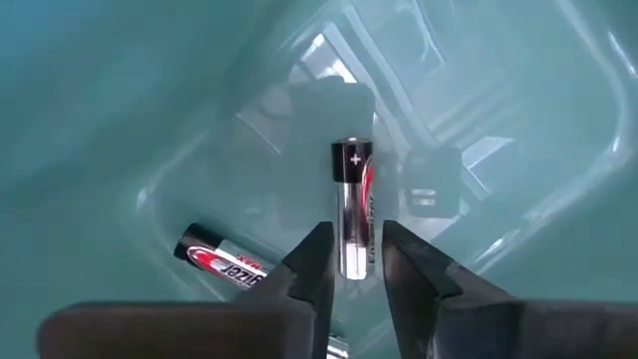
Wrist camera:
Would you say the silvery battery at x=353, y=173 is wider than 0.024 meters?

No.

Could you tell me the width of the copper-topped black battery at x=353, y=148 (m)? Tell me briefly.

Roughly 0.012 meters.

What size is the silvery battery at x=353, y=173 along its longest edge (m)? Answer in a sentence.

I'd put the silvery battery at x=353, y=173 at 0.049 meters.

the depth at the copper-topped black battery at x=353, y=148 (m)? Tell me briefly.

Close to 0.105 meters.

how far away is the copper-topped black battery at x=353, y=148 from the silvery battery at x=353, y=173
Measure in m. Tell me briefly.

Just about 0.008 meters.

